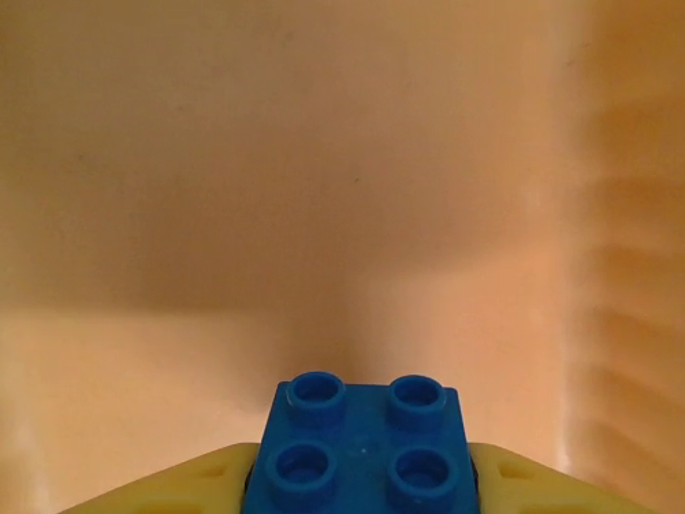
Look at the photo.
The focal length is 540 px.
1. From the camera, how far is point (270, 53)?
In this image, the depth of point (270, 53) is roughly 4.4 inches.
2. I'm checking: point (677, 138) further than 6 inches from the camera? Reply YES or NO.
NO
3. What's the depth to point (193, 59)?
Measured from the camera, point (193, 59) is 4.3 inches away.
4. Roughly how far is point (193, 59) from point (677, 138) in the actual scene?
The Euclidean distance from point (193, 59) to point (677, 138) measures 3.7 inches.
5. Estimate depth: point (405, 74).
By my estimate, point (405, 74) is 4.6 inches from the camera.
